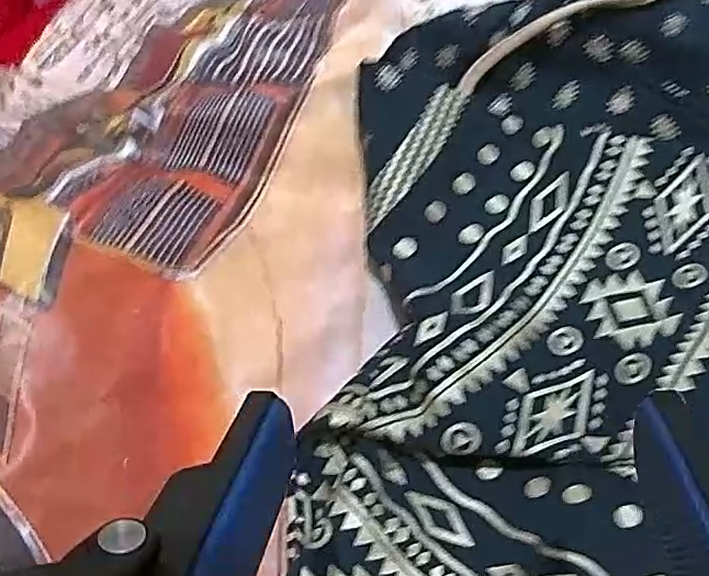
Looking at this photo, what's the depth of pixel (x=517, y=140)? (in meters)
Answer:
0.293 m.
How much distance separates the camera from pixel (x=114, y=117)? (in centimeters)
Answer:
29.1 cm.
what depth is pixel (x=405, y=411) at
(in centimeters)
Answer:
23.9 cm.
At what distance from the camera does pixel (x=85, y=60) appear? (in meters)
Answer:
0.337 m.
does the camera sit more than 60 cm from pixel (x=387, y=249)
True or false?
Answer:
False.
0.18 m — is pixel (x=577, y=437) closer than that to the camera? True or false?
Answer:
False.
